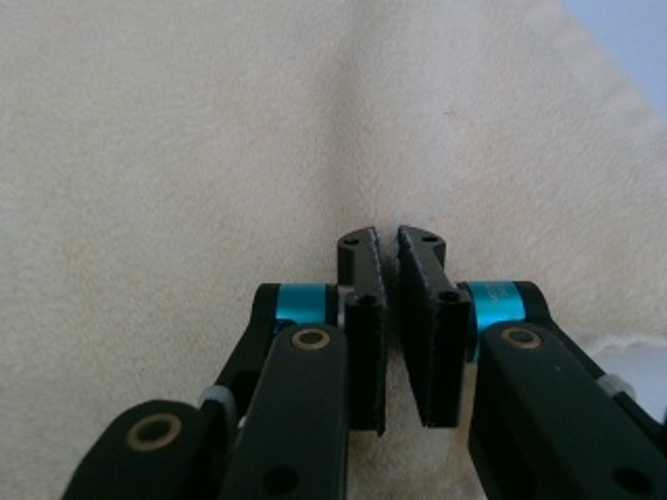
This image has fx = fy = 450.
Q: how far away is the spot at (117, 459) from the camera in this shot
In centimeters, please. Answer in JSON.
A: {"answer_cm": 5.2}
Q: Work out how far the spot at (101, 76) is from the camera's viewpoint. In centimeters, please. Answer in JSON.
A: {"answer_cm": 15.2}
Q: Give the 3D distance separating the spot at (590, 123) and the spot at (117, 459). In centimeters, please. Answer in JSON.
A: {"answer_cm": 14.6}
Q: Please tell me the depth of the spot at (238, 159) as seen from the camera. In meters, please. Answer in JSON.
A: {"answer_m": 0.138}
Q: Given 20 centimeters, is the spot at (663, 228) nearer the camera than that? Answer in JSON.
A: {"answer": true}
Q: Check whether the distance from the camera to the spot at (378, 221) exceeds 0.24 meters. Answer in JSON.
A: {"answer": false}
